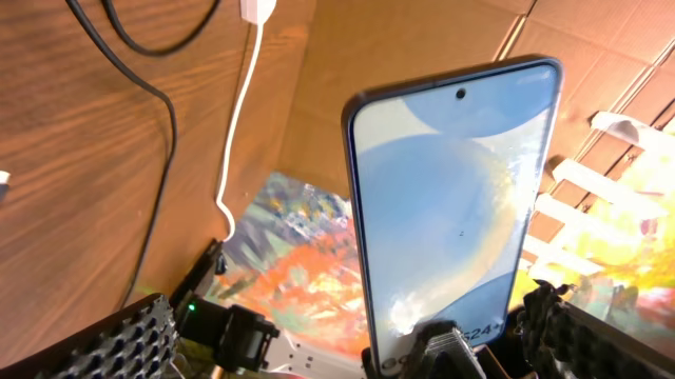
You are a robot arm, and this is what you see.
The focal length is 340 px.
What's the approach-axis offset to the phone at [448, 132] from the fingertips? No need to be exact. 4 centimeters.
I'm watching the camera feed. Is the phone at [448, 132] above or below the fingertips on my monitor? Above.
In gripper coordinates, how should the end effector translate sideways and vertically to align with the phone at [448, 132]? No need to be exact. Right: 4 centimeters / up: 4 centimeters.
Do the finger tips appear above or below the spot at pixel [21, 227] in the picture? Below.
